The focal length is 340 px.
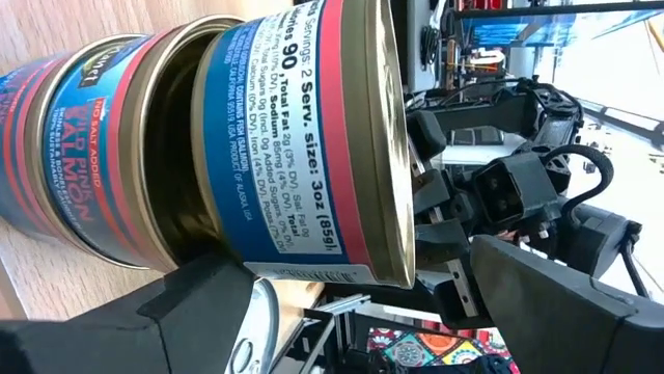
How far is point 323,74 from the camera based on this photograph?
0.225ft

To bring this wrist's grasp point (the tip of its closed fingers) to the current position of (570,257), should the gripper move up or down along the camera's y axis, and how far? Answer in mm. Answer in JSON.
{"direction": "down", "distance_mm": 39}

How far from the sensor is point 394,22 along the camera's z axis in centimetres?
85.9

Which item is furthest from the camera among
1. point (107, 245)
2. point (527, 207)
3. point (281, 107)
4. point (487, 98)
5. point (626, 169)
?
point (626, 169)

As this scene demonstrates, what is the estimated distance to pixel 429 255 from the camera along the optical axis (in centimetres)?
27.6

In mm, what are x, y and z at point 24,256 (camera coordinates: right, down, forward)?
(-106, 23, 113)

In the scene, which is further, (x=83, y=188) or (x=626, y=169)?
(x=626, y=169)

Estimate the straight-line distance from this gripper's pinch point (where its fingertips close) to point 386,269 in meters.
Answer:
0.029

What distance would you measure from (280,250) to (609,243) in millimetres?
298

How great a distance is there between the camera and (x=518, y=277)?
0.083 metres

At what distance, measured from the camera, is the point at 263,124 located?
2.86 inches

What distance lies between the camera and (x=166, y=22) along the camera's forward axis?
0.177 meters

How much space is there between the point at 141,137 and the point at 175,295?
38mm

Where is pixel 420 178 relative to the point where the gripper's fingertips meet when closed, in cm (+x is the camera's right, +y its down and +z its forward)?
(6.3, -2.9, 17.7)

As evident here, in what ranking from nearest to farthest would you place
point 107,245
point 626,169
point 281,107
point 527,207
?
point 281,107 → point 107,245 → point 527,207 → point 626,169

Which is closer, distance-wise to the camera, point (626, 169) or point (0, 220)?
point (0, 220)

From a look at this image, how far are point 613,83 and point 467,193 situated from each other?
4.253m

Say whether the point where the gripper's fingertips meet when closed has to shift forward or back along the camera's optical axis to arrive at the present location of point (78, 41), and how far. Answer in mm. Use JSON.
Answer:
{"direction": "forward", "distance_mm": 27}

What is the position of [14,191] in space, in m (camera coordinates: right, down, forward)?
(-0.096, 0.000, 0.100)

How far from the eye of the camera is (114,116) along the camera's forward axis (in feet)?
0.268

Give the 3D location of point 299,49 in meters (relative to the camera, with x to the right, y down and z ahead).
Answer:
(-0.008, -0.030, 0.072)

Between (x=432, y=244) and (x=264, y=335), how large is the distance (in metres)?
0.144

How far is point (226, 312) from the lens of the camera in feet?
0.273

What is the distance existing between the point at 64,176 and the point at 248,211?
5.4cm

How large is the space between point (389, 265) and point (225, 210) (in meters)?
0.041

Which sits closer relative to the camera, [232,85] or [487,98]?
[232,85]

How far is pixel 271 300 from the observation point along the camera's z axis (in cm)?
22.5
